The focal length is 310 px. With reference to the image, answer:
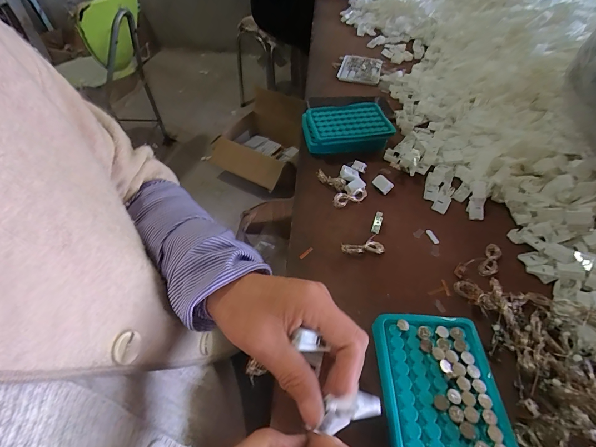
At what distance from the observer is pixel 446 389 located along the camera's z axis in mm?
266

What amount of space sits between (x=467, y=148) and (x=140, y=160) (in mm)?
493

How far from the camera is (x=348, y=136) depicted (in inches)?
20.01

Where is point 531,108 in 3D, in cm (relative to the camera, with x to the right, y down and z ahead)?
(41.9, -20.6, 55.4)

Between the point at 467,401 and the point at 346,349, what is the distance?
0.137 meters

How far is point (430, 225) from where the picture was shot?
43.9 centimetres

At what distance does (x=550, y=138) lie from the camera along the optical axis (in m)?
0.450

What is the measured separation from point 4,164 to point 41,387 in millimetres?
128

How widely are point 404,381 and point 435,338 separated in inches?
2.03

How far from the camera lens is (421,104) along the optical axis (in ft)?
2.040

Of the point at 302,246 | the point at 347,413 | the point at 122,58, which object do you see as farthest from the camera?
the point at 122,58

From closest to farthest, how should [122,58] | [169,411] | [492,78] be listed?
[169,411]
[492,78]
[122,58]

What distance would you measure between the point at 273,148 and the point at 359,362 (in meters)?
1.561

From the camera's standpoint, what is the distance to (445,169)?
497 mm

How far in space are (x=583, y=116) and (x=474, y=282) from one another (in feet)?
0.882

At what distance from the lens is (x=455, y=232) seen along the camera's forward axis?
1.407ft

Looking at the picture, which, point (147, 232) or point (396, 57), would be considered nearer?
point (147, 232)

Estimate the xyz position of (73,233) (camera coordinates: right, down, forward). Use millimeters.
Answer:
(-143, 6, 198)

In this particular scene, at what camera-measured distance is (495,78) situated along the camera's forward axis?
578 millimetres

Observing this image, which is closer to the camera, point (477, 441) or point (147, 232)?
point (477, 441)

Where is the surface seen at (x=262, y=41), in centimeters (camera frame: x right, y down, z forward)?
(-20.3, -104.3, 177.9)

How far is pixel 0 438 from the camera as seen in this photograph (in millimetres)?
158

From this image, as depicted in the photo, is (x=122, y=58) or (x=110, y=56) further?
(x=122, y=58)
